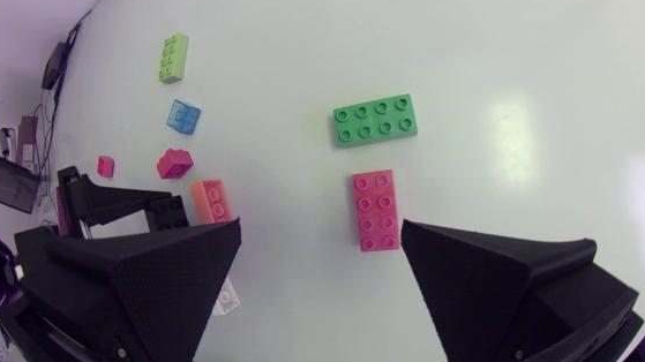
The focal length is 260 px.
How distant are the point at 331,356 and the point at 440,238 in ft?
0.763

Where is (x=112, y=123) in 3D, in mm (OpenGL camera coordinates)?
(-375, 92, -350)

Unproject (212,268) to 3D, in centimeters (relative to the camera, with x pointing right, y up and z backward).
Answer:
(-4.0, -3.2, -8.7)

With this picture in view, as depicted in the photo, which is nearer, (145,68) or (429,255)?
(429,255)

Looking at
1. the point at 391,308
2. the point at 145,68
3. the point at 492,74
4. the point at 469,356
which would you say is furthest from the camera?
the point at 145,68

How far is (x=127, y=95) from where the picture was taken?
0.331m

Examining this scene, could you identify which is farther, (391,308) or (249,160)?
(249,160)

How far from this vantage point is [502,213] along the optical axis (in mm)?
183

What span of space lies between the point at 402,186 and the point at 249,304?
0.678 feet

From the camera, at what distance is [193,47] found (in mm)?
277

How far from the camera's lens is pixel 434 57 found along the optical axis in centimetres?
19.3

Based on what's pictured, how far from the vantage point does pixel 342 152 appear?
0.735 ft

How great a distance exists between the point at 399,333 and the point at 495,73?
25.3 cm

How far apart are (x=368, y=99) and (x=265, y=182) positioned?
0.401 ft

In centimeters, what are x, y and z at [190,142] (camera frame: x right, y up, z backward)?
(-15.5, 4.3, -27.9)

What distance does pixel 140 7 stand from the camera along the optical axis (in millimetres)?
332

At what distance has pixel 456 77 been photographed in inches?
7.44

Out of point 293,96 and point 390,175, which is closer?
point 390,175

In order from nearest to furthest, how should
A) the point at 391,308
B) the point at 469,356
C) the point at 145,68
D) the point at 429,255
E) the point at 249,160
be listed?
the point at 469,356 → the point at 429,255 → the point at 391,308 → the point at 249,160 → the point at 145,68

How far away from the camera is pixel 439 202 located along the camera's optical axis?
7.89 inches

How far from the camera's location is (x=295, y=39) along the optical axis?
0.762ft

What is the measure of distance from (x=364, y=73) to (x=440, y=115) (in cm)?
7.5

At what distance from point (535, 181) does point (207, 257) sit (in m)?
0.240
